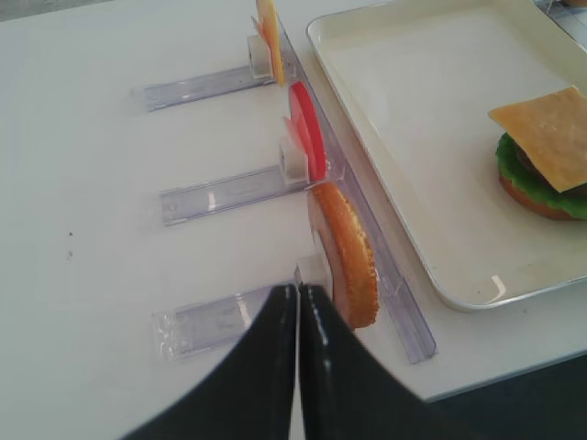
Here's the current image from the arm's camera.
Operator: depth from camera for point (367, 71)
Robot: about 0.496 meters
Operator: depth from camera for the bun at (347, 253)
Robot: about 0.263 meters
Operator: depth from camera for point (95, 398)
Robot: about 0.312 meters
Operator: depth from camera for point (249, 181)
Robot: about 0.408 meters
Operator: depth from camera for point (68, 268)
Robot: about 0.369 meters
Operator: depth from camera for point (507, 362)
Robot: about 0.315 meters
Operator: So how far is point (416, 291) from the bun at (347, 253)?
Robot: about 0.113 meters
